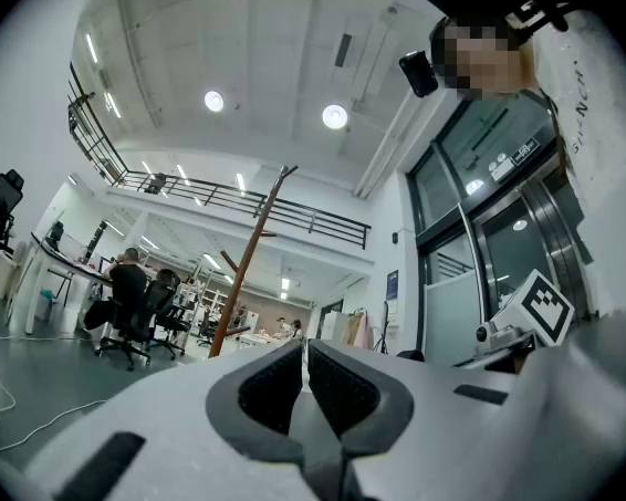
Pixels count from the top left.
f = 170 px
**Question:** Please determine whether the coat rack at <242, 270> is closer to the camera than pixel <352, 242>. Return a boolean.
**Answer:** true

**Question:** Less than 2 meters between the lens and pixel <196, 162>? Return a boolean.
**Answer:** false

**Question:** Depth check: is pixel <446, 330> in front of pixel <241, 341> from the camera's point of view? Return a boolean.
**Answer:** true

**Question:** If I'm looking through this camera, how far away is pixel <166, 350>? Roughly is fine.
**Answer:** approx. 1.8 meters

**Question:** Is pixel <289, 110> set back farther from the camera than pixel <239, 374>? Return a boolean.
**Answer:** true

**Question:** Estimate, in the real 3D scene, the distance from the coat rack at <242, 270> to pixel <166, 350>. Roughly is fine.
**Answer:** approx. 2.8 meters

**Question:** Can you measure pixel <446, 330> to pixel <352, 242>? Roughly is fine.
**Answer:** approx. 2.5 meters

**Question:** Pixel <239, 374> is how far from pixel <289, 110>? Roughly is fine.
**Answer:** approx. 4.6 meters

